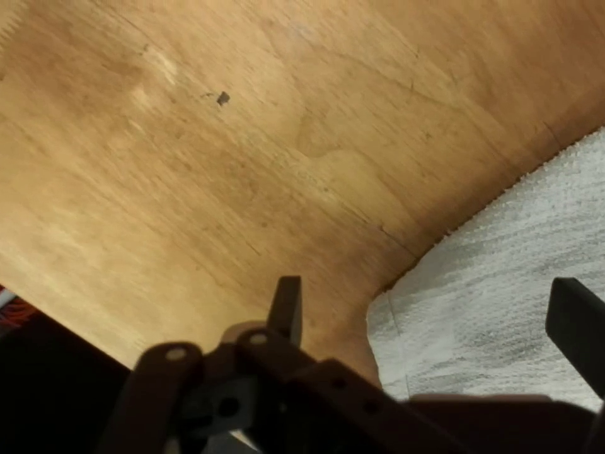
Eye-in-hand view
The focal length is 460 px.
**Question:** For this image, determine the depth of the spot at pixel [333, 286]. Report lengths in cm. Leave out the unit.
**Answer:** 24.0

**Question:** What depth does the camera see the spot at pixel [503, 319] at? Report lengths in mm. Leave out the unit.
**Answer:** 231

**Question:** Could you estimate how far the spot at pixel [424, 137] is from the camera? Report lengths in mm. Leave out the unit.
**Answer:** 217

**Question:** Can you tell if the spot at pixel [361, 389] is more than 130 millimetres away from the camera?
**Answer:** no

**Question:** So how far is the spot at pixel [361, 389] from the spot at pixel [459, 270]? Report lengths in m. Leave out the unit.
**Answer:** 0.139

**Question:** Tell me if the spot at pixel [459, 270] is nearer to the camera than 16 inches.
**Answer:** yes

